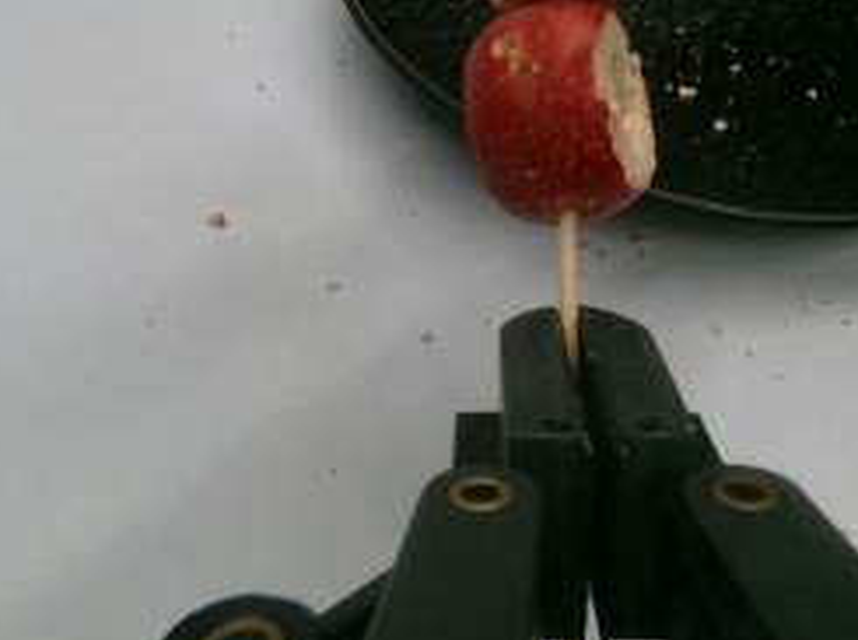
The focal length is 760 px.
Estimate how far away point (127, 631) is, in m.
0.121
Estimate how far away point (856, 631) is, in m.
0.053
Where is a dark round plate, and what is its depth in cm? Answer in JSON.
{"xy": [852, 40], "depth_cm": 22.0}
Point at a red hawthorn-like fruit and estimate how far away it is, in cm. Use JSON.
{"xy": [558, 127], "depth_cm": 8.9}
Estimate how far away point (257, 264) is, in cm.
16.5
